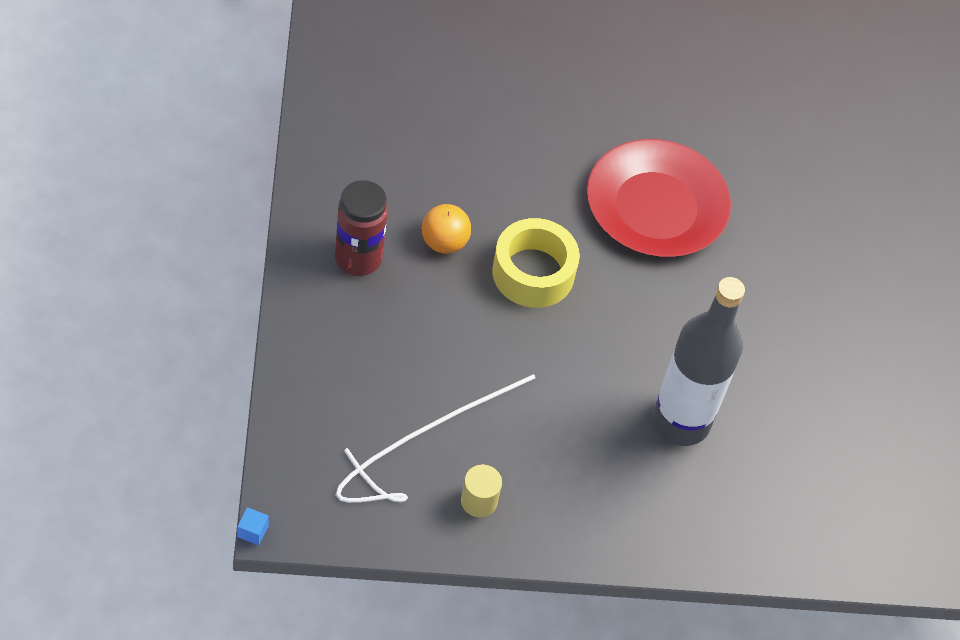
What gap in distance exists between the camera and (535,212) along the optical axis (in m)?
2.62

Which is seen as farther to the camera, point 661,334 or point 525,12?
point 525,12

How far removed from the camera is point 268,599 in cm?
296.6

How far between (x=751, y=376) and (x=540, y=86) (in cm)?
52.9

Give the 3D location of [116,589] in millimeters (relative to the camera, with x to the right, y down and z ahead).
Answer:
(-547, 406, 2950)

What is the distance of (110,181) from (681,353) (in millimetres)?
1383

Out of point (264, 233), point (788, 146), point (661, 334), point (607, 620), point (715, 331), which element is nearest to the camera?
point (715, 331)

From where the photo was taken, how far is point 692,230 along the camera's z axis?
2625mm

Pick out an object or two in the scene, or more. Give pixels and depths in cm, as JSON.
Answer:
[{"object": "bottle", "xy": [700, 369], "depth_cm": 230.1}, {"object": "cylinder", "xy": [481, 490], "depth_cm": 233.0}]

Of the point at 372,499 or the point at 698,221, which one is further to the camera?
the point at 698,221

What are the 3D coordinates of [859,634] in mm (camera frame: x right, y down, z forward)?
(588, 487, 3035)

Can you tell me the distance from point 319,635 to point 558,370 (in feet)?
2.29

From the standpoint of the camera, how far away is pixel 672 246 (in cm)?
260.0

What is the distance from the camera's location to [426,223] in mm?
2538

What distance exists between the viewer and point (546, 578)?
7.657 feet

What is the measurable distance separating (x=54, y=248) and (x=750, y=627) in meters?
1.30

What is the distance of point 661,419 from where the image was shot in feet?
7.98

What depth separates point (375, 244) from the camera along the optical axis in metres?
2.48
